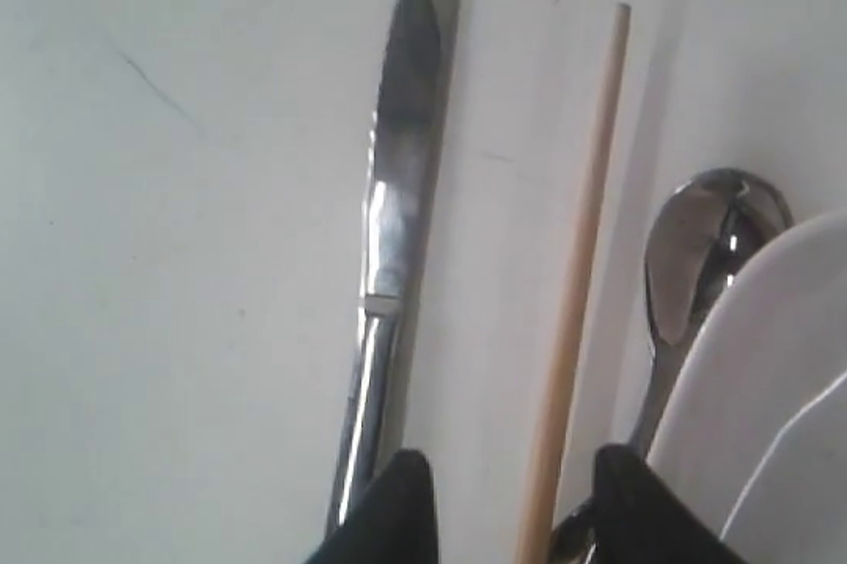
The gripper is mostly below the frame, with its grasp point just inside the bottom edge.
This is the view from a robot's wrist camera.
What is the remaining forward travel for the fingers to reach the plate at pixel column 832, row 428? 4.9 centimeters
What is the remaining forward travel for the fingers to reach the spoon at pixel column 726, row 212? 6.9 centimeters
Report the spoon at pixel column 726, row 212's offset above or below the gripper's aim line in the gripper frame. up by 3.9 centimeters
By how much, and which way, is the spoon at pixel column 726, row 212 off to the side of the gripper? right by 5.2 centimeters
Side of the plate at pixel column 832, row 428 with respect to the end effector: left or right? right
